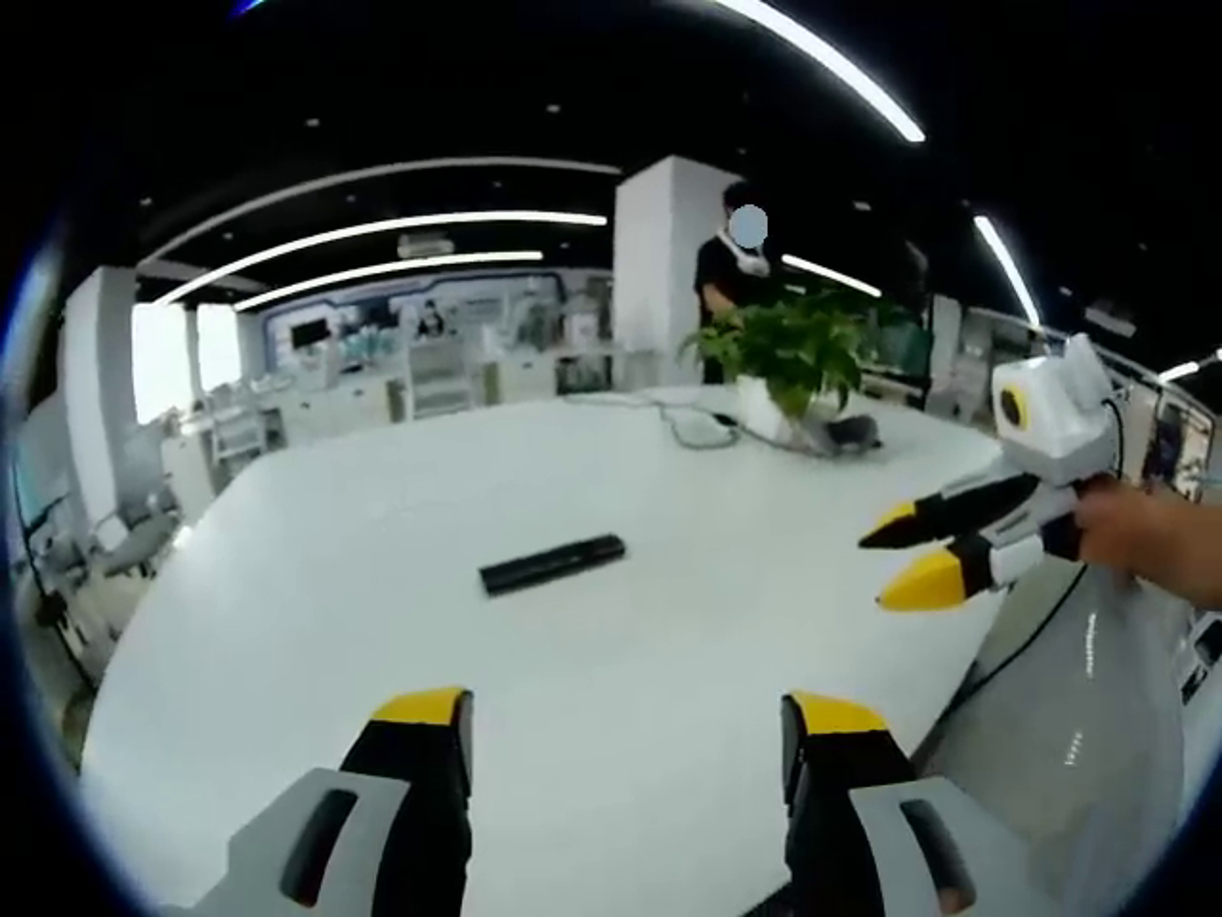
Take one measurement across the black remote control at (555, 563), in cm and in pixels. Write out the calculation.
Actual span ≈ 14.6 cm
Edges: (483, 584), (625, 544)
Span in pixels = √((625 - 483)² + (584 - 544)²) = 148 px
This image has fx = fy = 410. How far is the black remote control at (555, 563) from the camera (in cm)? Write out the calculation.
Distance from the camera = focal length · actual span / span in pixels = 410 · 14.6 / 148 = 40.4 cm
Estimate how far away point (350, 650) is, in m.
0.259
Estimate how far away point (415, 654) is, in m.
0.269
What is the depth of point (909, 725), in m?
0.198
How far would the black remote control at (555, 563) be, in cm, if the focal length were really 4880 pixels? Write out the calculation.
Distance from the camera = focal length · actual span / span in pixels = 4880 · 14.6 / 148 = 481.4 cm
